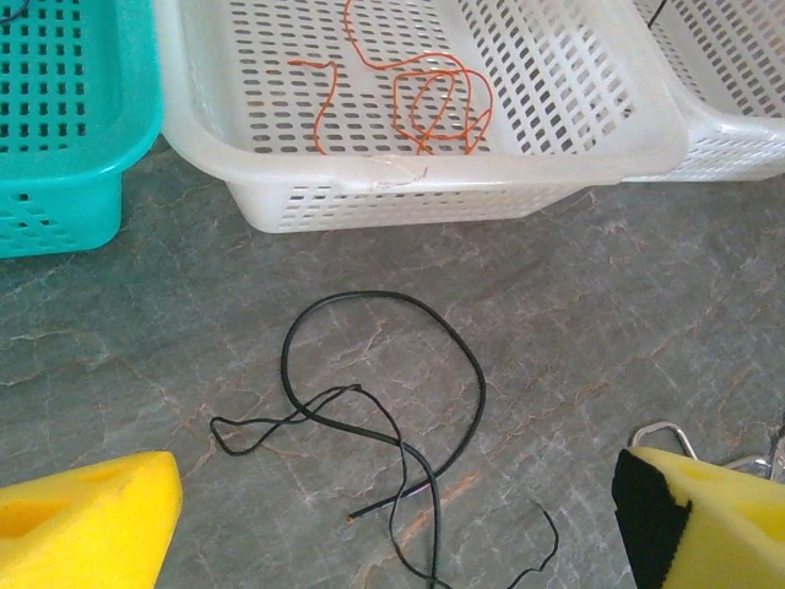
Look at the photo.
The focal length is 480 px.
- the white basket at [584, 117] L/R: right
- TCP correction for the teal basket at [80, 82] (centimetres): 18.4 to the left / 6.2 up
- gripper advance to level with the white basket at [584, 117] (centimetres): 25.4
- EE-frame vertical error the white basket at [584, 117] (centimetres): 4.2 up
